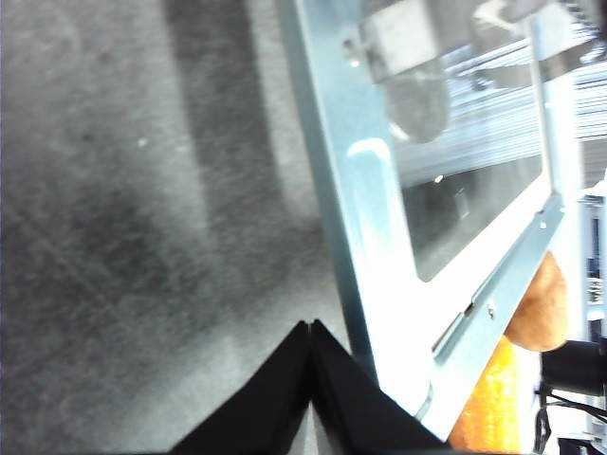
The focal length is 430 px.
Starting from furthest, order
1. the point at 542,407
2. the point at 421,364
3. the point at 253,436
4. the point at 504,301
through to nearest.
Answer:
the point at 542,407, the point at 504,301, the point at 421,364, the point at 253,436

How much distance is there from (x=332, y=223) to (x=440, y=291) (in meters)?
0.090

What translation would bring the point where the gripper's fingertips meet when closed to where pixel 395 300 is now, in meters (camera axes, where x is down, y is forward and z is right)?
(-0.008, 0.006, 0.024)

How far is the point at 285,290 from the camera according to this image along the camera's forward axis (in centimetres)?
15.8

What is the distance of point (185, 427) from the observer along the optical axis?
128 millimetres

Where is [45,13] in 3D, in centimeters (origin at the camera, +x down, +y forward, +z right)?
(-5.0, 9.9, -6.1)

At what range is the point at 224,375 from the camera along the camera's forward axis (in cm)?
13.9

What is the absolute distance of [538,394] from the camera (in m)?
0.495

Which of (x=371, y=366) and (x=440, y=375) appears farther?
(x=440, y=375)

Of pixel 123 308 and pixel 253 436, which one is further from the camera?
pixel 123 308

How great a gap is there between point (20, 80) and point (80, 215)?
0.033m

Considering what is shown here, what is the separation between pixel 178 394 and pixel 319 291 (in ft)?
0.217

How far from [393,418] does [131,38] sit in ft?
0.368

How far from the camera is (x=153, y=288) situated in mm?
121

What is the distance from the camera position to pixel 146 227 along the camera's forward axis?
0.391 feet

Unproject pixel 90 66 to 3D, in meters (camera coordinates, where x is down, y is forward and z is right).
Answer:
(-0.040, 0.108, -0.055)

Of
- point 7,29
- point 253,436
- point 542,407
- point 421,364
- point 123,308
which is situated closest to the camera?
point 253,436

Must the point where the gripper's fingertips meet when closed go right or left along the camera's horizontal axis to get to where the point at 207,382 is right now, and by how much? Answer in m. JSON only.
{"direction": "left", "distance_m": 0.033}

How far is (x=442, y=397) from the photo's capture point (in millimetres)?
147

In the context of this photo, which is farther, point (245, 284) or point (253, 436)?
point (245, 284)

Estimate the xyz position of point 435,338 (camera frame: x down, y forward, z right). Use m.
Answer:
(0.042, 0.163, 0.047)

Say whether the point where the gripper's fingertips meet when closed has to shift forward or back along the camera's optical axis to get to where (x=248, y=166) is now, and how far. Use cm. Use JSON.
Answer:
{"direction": "forward", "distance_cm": 2.3}

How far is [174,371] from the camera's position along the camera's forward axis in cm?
12.6

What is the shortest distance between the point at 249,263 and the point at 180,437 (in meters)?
0.056

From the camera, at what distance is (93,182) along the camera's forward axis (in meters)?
0.108

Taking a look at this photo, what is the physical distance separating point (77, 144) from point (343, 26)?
77 millimetres

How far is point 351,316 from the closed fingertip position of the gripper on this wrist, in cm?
1.2
